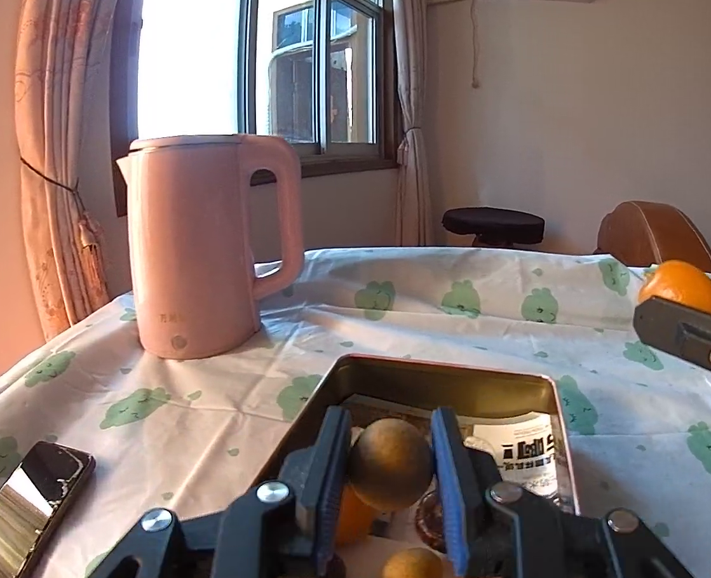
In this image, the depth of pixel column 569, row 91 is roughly 196.6 centimeters.
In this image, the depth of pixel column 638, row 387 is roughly 26.7 centimeters.
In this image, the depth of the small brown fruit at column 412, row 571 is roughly 13.1 centimeters.
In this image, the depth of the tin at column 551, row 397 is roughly 22.0 centimeters.
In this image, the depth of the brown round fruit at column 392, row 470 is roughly 9.7 centimeters.
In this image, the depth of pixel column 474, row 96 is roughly 228.4 centimeters.
